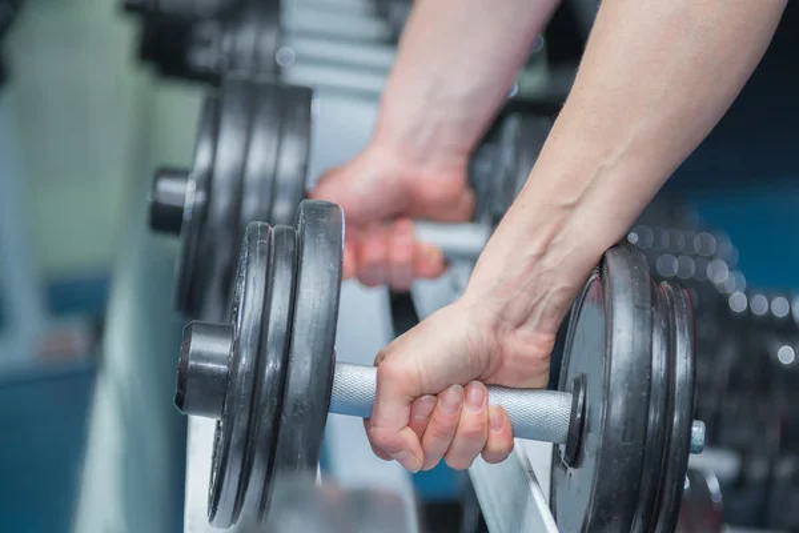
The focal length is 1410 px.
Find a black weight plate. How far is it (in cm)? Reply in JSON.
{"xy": [240, 381], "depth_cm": 74.7}
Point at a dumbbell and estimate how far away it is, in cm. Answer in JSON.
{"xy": [306, 384], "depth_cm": 74.0}
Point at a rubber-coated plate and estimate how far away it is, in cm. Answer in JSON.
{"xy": [309, 343], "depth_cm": 74.4}
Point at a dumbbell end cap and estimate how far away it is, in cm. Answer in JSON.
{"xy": [203, 369], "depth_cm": 76.6}
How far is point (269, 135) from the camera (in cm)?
100.0
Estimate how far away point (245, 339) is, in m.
0.751
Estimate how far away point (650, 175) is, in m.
0.802
